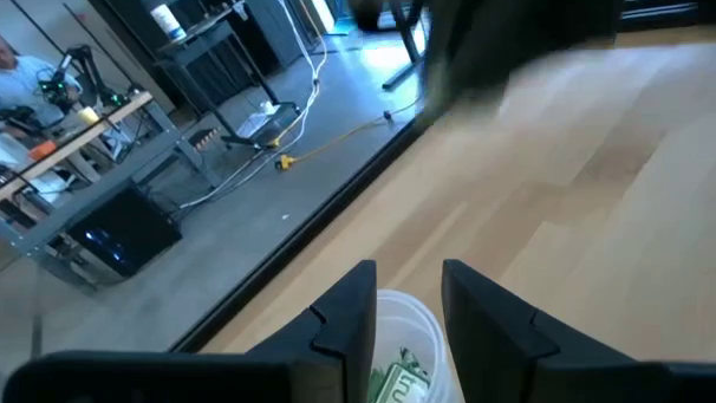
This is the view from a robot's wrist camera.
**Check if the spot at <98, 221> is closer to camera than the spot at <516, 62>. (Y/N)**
N

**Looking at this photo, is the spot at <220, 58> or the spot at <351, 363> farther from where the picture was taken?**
spot at <220, 58>

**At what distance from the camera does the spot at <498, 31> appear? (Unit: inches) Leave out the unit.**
4.5

